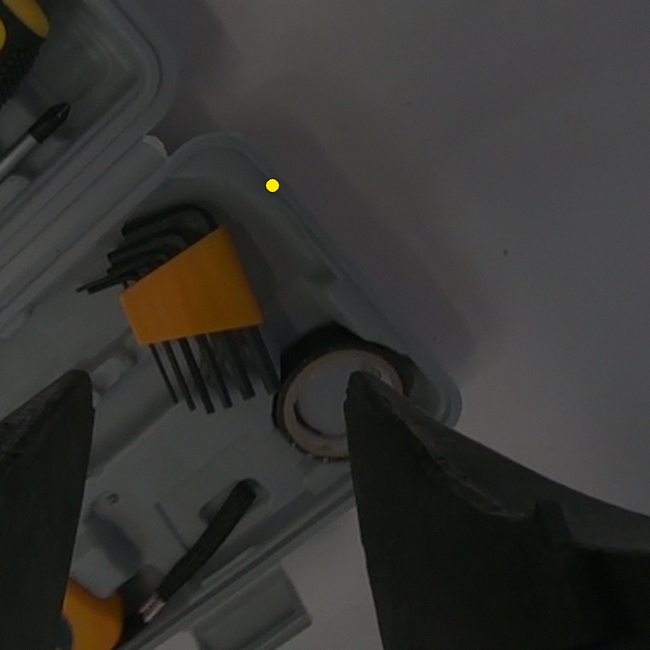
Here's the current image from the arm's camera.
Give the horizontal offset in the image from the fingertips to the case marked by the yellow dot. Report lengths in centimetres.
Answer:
right 1.4cm
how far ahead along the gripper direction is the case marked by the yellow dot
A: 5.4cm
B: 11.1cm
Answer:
A
